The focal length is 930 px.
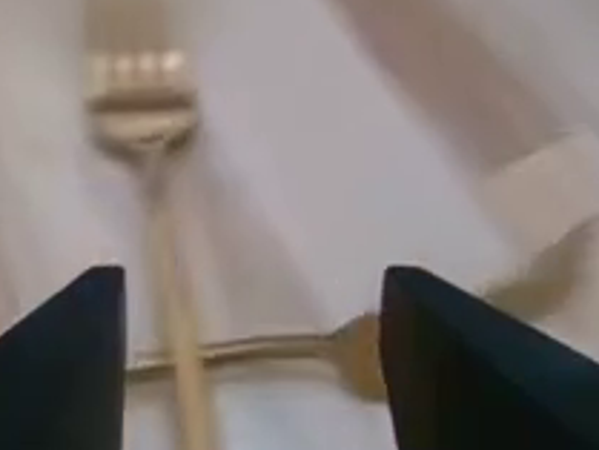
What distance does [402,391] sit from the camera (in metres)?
0.101

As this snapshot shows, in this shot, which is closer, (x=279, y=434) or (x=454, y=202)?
(x=279, y=434)

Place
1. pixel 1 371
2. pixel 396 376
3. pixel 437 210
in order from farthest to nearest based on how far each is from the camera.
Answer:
1. pixel 437 210
2. pixel 396 376
3. pixel 1 371

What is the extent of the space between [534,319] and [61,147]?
0.347ft

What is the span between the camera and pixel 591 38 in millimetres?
234

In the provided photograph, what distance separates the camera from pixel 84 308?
0.298ft

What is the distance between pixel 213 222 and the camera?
0.199 meters

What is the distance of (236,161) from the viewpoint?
20.6cm

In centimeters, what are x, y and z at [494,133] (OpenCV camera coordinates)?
(4.3, -2.1, 21.8)

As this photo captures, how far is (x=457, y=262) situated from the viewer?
0.203m

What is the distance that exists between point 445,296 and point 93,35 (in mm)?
141

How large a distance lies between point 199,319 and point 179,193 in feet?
0.095

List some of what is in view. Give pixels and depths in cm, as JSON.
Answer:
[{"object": "gold fork", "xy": [156, 187], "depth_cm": 20.0}]

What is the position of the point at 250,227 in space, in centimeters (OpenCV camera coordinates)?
(-1.1, 0.0, 20.0)

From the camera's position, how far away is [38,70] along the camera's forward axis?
209mm

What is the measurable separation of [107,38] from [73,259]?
56 millimetres

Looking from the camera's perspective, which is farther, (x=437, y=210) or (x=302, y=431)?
(x=437, y=210)

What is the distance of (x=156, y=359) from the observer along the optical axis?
184mm
